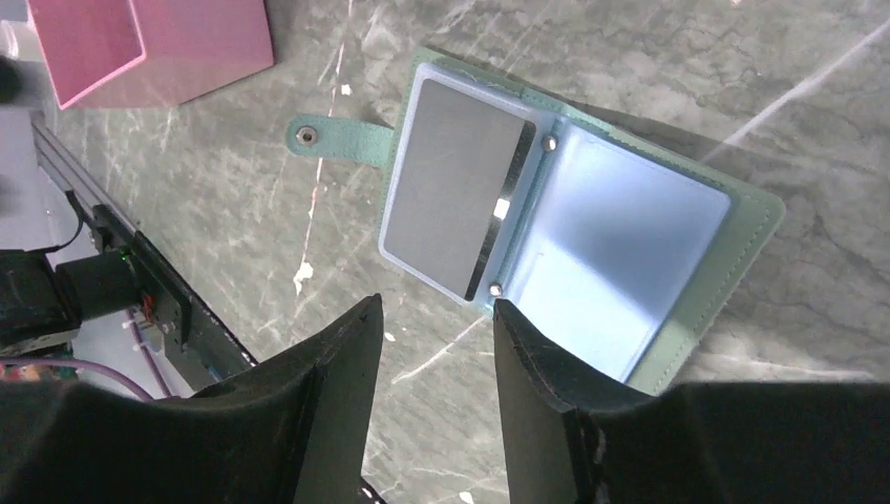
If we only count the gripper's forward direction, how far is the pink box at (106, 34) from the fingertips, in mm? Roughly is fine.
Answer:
238
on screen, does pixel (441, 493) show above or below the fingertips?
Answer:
below
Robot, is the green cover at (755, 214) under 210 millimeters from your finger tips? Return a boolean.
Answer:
true
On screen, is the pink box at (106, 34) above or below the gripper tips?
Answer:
above
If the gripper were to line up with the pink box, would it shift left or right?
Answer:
left
